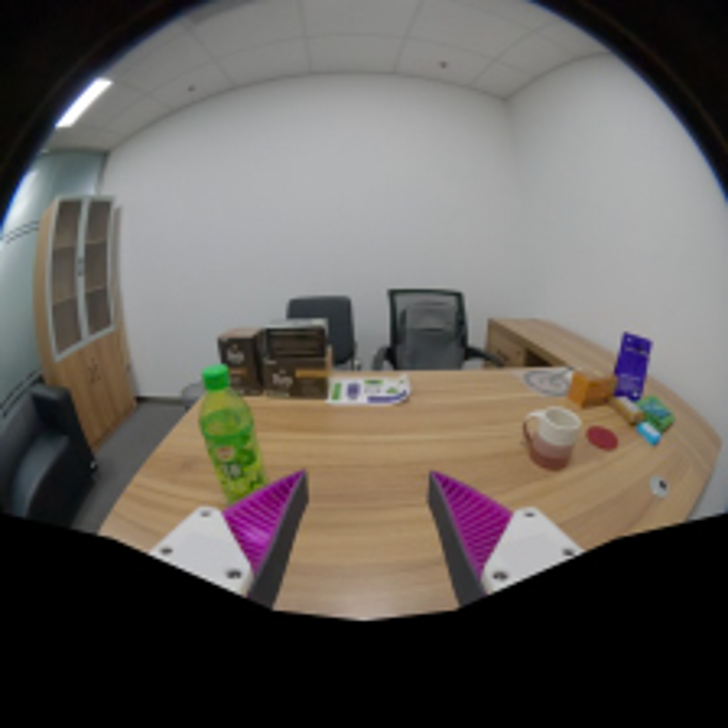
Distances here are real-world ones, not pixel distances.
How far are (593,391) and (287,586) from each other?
0.728 meters

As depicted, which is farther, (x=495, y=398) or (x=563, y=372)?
(x=563, y=372)

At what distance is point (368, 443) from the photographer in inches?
18.90

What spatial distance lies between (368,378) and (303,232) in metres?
1.283

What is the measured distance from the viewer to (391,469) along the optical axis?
41.4 centimetres

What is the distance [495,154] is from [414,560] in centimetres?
224.4

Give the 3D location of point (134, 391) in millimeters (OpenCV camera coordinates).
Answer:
(-2097, 265, 1913)

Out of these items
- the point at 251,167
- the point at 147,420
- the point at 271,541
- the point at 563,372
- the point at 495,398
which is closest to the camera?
the point at 271,541

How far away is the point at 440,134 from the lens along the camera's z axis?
1.391 m

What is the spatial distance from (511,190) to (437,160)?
1.904 feet

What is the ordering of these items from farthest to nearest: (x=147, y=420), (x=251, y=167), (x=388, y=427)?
(x=147, y=420)
(x=251, y=167)
(x=388, y=427)

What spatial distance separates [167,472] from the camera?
365 mm

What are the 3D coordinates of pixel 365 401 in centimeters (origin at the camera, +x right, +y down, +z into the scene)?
(-0.1, 8.5, 61.8)

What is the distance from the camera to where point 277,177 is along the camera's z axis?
1471 millimetres

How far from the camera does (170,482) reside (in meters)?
0.345

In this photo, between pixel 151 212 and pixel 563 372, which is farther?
pixel 151 212

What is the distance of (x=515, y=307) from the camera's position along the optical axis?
1813 millimetres

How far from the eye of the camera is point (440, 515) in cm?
11.2

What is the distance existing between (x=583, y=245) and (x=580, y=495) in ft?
4.712

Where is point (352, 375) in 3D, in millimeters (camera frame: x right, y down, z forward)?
(-35, 34, 757)

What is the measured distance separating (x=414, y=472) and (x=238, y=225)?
71.35 inches

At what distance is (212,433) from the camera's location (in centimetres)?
26.3
